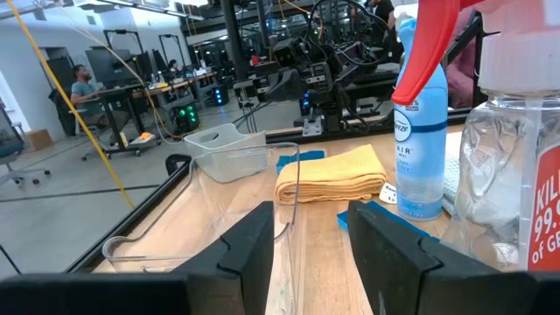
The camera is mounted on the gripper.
How far from the camera would you say the surface at (45, 143) is? Roughly is fine. About 4789 millimeters
I want to know how far the surface at (263, 88) is from the surface at (45, 143). Roughly is fine. About 5796 millimeters
How far is the surface at (541, 71) from where the picture was taken? Roughly is fine. About 154 millimeters
What's farther from the viewpoint: the surface at (263, 88) or the surface at (425, 260)? The surface at (263, 88)
The surface at (541, 71) and the surface at (425, 260): distance? Roughly is fine. About 160 millimeters
Looking at this photo, what's the depth of the surface at (136, 66)? Roughly is fine. About 4452 millimeters
Would you say the surface at (347, 73) or the surface at (146, 127) is farther from the camera? The surface at (146, 127)
What's the as-the-crow-flies distance from the surface at (136, 66) to the surface at (146, 127)? Roughly is fine. About 975 millimeters
